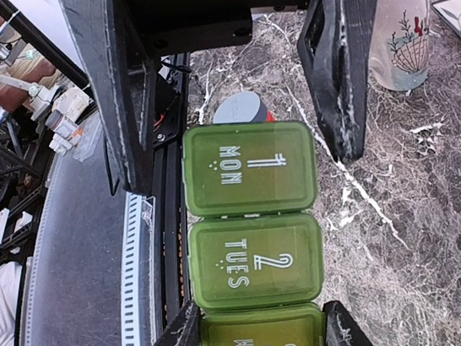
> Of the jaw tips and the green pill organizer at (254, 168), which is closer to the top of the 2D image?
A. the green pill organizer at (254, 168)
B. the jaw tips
A
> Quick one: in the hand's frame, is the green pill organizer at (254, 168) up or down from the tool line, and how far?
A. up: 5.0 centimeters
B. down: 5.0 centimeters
A
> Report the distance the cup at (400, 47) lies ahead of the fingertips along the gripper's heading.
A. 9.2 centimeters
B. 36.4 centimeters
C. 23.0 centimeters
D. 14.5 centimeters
C
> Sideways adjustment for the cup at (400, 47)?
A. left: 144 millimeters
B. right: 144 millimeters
B
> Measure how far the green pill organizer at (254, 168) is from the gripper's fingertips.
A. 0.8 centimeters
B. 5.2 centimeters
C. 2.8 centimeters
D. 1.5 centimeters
B
